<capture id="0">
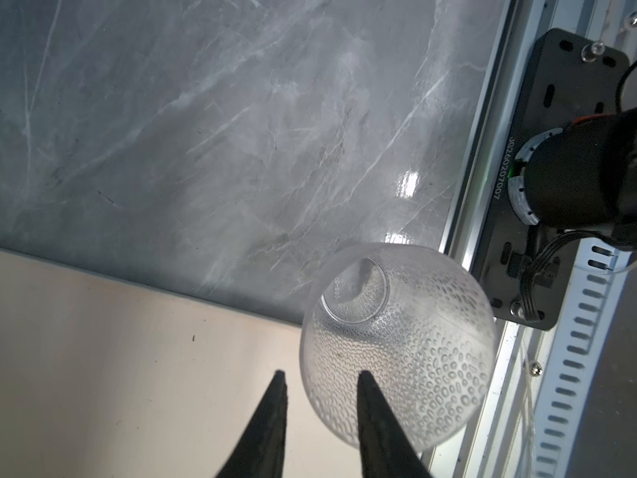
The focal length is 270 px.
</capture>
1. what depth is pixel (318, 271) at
19.6 cm.
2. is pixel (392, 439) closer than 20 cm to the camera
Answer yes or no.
Yes.
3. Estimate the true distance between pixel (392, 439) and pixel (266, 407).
3.4 cm.
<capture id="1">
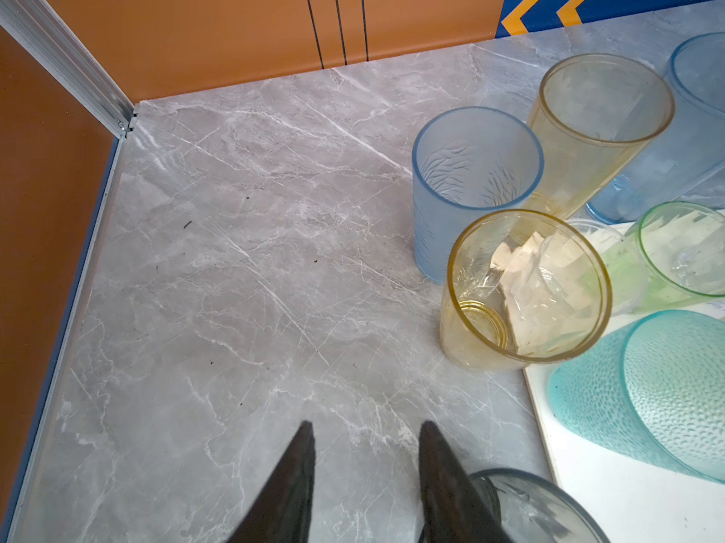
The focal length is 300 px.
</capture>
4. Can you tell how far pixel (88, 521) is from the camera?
27.0 cm.
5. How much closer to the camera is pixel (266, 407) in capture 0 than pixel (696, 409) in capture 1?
11.1 cm.
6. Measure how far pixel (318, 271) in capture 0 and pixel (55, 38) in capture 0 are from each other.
23.0 cm.
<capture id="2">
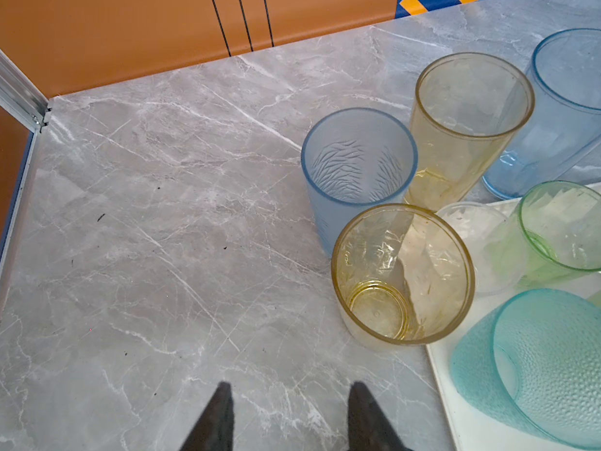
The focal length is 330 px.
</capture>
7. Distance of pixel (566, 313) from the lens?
21.5 cm.
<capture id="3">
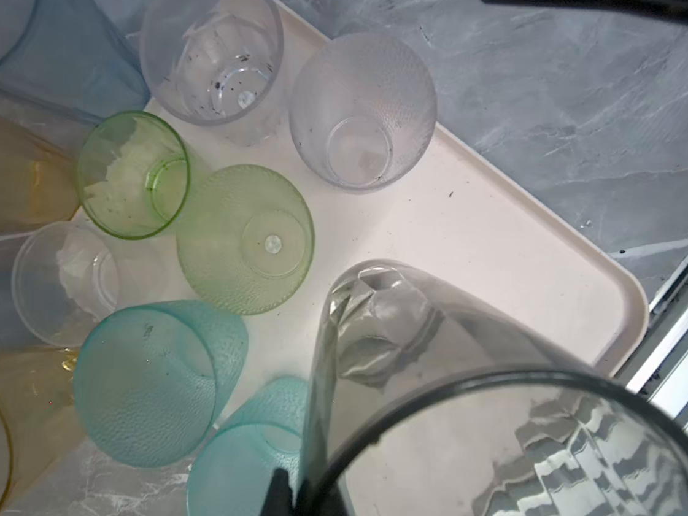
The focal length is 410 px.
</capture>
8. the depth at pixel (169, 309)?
20.7 cm.
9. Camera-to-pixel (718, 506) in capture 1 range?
22.3 cm.
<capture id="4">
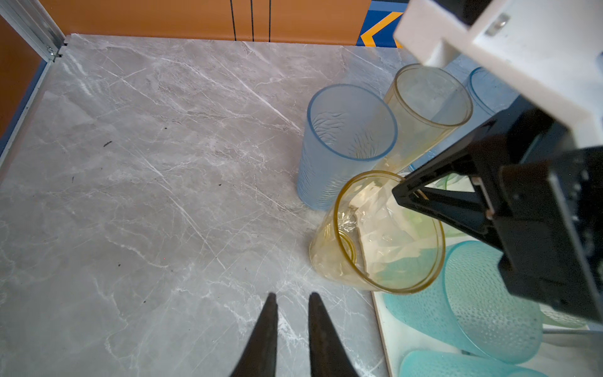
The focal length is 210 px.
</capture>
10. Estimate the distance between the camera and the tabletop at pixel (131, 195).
27.9 cm.
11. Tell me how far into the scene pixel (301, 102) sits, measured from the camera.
38.1 cm.
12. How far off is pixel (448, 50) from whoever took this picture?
9.3 cm.
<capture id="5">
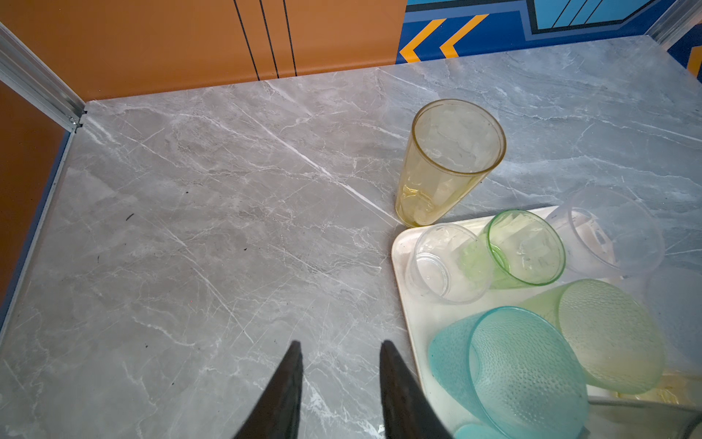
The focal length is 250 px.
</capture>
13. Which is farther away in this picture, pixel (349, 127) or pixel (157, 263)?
Pixel (349, 127).
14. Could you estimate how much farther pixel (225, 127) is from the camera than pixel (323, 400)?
15.0 cm.
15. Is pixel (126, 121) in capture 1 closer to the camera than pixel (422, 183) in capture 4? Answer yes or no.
No.
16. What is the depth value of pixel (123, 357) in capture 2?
33.3 cm.
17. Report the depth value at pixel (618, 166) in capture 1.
21.0 cm.
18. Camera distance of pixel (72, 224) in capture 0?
18.7 cm.
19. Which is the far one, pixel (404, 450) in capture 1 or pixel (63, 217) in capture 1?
Pixel (63, 217) in capture 1.
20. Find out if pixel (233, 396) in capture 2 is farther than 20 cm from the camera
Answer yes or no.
Yes.
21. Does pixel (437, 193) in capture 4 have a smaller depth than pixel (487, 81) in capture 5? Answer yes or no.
Yes.
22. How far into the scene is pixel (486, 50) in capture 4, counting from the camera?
7.7 cm.
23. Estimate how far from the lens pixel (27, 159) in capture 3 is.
24.6 cm.
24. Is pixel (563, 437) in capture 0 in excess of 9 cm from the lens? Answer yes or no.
Yes.
